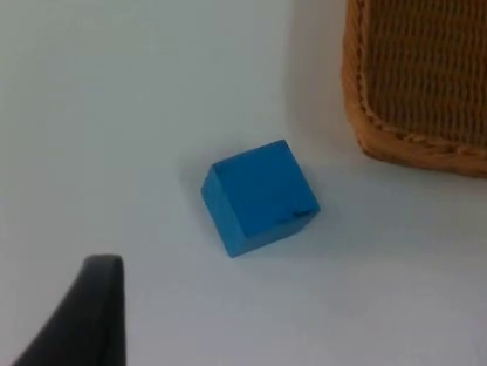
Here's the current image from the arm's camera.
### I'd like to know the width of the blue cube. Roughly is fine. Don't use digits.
Sixty-one millimetres

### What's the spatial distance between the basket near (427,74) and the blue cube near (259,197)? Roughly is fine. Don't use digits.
One hundred eighty millimetres

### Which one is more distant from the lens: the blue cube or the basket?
The basket

